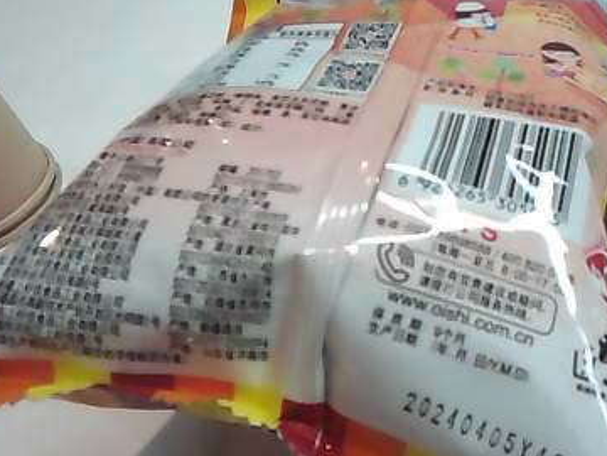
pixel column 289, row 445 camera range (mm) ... 132
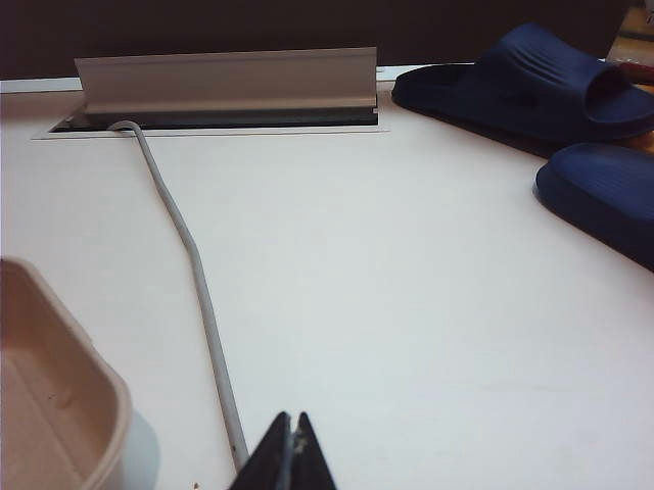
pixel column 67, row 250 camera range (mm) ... 347
